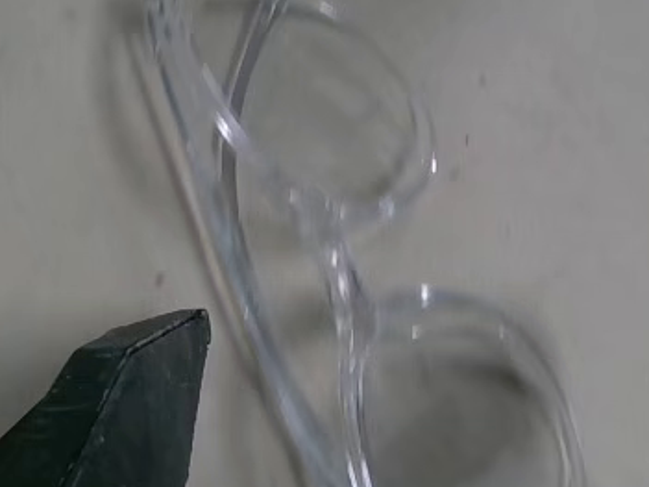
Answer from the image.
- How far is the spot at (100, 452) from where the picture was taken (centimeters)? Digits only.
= 6.9
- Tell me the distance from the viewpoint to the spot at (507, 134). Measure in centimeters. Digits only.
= 13.9
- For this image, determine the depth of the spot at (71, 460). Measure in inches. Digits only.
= 2.6
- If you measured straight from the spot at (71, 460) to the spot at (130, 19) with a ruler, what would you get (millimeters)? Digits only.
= 93
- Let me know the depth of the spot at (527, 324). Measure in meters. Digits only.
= 0.129
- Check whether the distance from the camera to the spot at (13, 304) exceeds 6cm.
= yes
